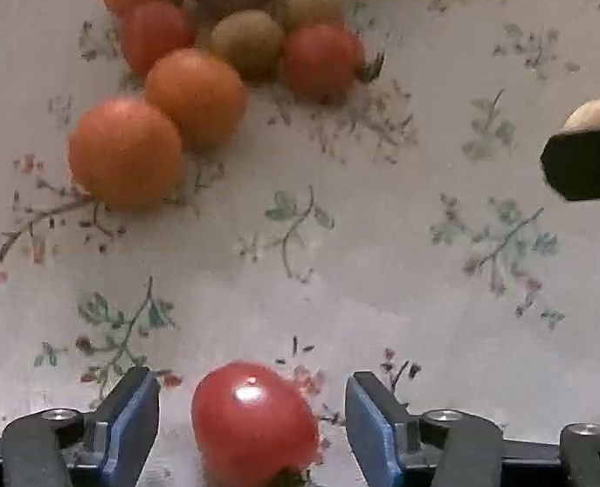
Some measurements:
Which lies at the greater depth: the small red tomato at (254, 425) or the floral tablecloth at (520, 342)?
the floral tablecloth
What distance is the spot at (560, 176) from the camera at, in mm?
169 mm
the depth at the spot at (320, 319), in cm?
19.7 cm
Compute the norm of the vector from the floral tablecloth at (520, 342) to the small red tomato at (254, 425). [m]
0.104 m
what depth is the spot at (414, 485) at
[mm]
99 mm
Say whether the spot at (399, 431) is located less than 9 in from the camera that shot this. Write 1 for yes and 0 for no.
1
